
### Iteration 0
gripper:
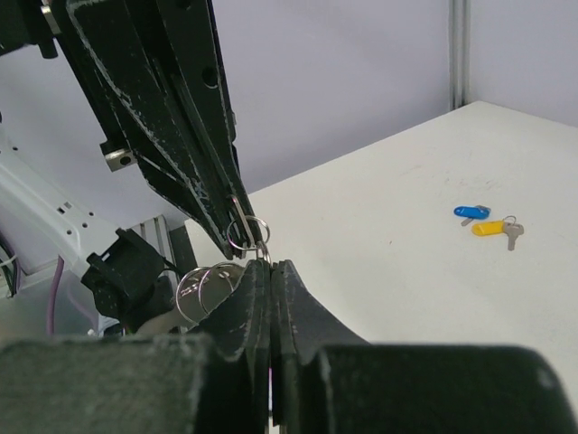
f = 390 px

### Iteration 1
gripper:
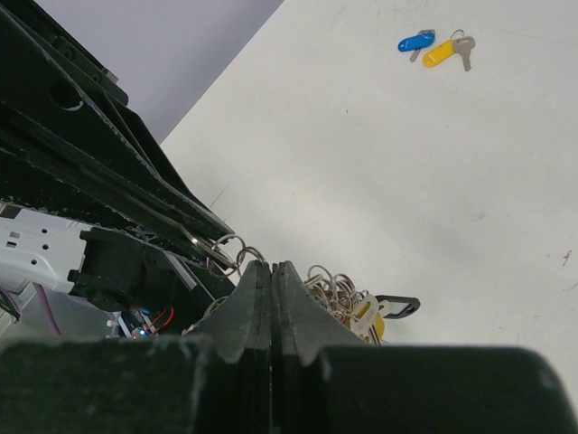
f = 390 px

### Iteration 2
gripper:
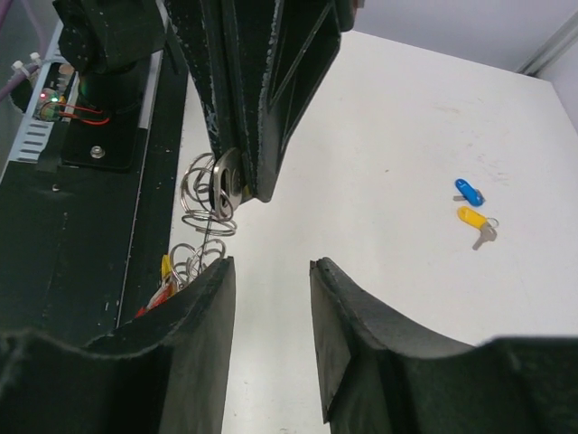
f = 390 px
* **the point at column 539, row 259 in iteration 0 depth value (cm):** 48.2
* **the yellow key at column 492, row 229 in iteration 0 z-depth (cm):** 54.3
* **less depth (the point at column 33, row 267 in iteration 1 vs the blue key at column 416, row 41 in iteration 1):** point at column 33, row 267 in iteration 1
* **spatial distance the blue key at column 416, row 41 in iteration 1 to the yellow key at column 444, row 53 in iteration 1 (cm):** 4.8
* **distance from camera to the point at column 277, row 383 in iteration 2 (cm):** 36.0
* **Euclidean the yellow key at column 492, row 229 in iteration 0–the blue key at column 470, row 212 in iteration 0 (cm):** 4.5
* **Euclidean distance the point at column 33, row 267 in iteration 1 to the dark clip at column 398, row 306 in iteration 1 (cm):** 37.9
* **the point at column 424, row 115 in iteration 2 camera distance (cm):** 62.3
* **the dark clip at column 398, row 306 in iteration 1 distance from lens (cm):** 39.0
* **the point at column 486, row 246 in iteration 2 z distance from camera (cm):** 52.5
